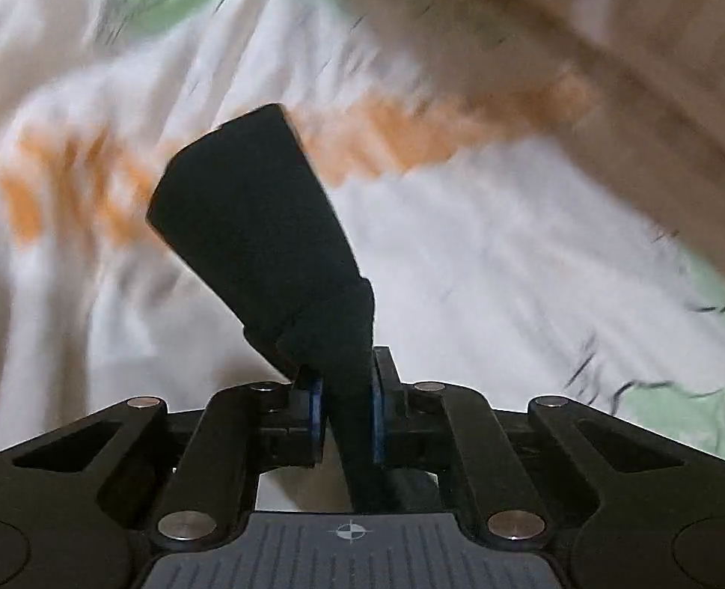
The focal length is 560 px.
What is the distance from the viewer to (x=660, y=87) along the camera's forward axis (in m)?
0.94

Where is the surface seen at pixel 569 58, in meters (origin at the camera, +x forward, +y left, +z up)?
(1.035, -0.441, 0.484)

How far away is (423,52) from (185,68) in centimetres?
38.0

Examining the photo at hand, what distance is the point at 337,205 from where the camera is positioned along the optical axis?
378mm

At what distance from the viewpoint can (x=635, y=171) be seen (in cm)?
91.6

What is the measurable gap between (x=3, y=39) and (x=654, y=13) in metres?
1.15

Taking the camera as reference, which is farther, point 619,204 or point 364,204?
point 619,204

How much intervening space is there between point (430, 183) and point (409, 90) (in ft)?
0.53

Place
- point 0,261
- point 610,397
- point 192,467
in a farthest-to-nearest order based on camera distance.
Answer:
point 610,397 > point 0,261 > point 192,467

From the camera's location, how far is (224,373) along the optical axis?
9.66 inches

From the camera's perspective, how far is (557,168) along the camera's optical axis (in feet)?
2.42

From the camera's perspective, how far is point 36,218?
0.667 ft

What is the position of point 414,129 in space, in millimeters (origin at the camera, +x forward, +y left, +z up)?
(548, -53, 168)

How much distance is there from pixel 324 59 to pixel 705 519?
20.98 inches

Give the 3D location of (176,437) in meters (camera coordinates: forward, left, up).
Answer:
(0.095, 0.033, -0.027)

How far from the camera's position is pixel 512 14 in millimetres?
1061

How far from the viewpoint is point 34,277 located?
187 mm

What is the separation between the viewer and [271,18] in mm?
470

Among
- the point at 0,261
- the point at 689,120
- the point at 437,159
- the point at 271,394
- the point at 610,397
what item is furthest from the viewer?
the point at 689,120

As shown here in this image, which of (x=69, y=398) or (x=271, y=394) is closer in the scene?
(x=271, y=394)

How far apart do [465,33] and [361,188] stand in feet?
1.82

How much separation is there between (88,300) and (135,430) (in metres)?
0.17

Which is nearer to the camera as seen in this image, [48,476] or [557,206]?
[48,476]
